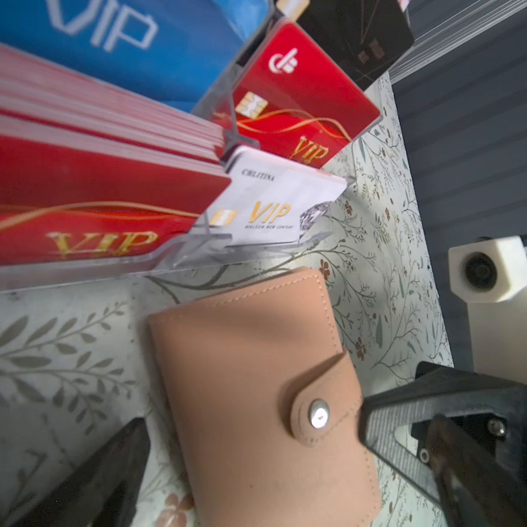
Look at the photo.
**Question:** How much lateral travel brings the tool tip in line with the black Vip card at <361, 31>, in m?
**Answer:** Right: 0.034 meters.

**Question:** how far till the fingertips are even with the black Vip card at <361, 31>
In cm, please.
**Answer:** Around 9.4 centimeters.

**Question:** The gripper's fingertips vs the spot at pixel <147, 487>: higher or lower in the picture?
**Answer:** Higher.

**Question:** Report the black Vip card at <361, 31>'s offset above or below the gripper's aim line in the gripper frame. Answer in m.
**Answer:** Up: 0.114 meters.

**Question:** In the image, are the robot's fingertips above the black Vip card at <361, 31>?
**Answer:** No.

